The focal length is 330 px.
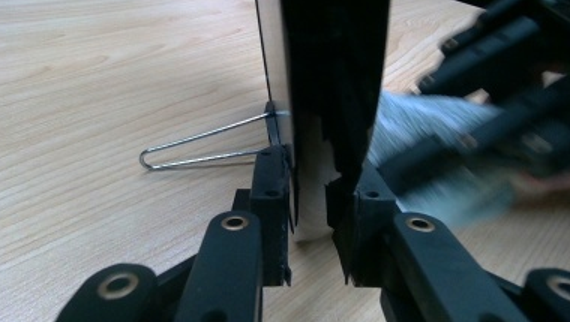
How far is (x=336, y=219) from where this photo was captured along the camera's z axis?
0.084 metres

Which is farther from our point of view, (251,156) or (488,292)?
(251,156)

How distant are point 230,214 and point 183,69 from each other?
0.216m

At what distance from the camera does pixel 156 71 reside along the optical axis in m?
0.253

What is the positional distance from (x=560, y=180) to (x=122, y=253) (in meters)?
0.174

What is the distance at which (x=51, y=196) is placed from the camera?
0.153 metres

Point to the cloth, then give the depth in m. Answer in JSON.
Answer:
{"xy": [425, 125], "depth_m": 0.140}

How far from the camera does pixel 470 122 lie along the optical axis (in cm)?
13.3

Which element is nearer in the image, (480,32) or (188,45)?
(480,32)

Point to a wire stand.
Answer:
(204, 158)

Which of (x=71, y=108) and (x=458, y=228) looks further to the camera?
(x=71, y=108)

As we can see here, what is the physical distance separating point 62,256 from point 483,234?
0.193 meters

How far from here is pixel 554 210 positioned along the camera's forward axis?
0.181 m

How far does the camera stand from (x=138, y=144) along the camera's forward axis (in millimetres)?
188

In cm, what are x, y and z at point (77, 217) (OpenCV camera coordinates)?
(-9.5, 2.6, 14.7)

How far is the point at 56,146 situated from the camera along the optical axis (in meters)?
0.179

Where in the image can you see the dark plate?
[333,65]

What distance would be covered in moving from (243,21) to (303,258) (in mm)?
292

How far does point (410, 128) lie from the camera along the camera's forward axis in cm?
14.3

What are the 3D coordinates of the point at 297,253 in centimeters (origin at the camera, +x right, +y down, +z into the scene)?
(0.6, 4.1, 14.6)
